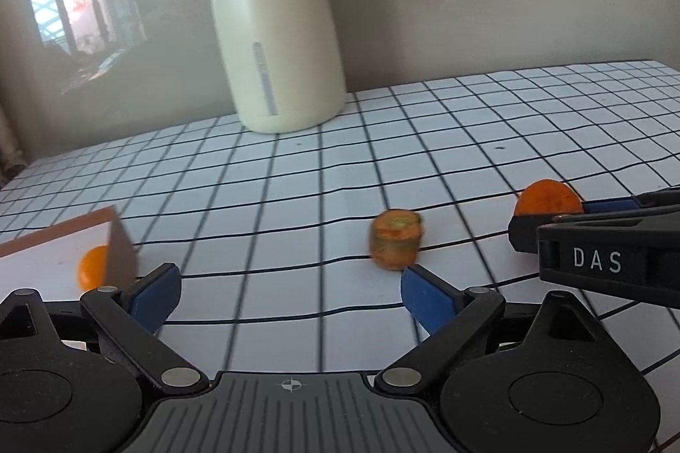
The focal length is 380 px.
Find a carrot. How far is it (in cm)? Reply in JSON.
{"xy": [396, 231], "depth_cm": 19.7}
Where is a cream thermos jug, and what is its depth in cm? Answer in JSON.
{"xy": [273, 21], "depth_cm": 35.4}
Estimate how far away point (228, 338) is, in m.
0.184
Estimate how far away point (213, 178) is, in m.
0.354
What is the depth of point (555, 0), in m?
0.418
